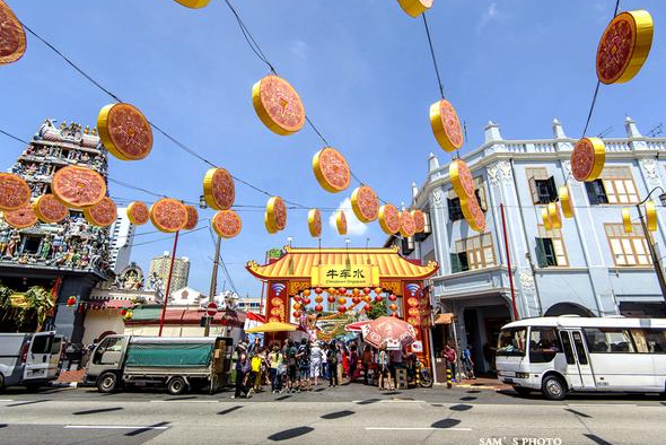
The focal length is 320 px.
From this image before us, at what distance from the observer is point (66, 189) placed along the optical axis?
828 cm

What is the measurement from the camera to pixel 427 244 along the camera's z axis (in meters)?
25.3

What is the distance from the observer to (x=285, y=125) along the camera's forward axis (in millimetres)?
6160

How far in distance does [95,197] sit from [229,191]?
348cm

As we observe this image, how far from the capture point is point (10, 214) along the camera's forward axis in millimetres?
12173

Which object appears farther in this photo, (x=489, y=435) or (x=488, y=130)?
(x=488, y=130)

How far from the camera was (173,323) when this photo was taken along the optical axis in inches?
818

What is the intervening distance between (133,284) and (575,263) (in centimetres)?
3158

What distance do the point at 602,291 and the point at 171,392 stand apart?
2199cm

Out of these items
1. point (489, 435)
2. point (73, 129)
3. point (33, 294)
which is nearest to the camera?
point (489, 435)

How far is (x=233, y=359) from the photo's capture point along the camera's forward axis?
48.4 ft

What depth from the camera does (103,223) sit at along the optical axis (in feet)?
38.1

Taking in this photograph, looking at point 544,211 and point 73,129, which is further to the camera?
point 73,129

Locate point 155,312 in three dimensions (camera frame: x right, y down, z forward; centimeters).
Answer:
(-1203, 610, 2136)

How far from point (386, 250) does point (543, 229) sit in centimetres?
943

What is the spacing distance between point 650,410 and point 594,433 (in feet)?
14.1

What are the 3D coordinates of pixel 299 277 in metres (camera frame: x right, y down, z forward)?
(-1.95, 3.25, 18.64)

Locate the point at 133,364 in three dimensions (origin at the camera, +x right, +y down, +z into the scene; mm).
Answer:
(-7894, 5629, 12464)

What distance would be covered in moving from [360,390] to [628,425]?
8.66 metres

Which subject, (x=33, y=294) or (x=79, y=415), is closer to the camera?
(x=79, y=415)

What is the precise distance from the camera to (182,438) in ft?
19.7

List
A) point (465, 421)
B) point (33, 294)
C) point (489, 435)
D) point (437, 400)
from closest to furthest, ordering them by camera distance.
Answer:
point (489, 435) → point (465, 421) → point (437, 400) → point (33, 294)

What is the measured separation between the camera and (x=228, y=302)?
992 inches
